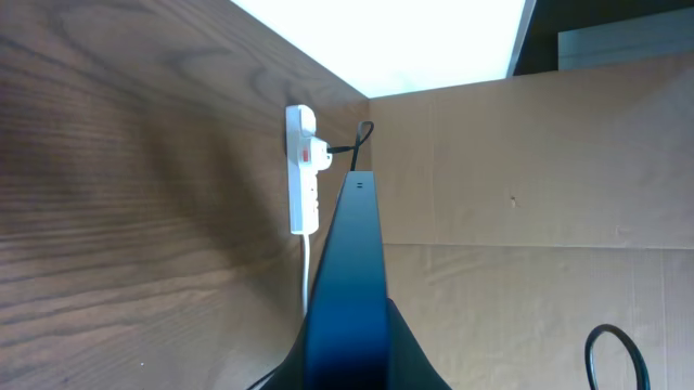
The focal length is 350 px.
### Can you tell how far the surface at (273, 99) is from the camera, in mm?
approximately 525 mm

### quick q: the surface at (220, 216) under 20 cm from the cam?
nope

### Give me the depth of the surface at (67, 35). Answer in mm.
approximately 258 mm

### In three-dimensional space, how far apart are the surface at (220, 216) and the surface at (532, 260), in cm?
approximately 74.3 cm

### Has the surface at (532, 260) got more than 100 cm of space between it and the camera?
nope

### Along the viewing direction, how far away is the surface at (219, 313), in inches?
approximately 15.8 in

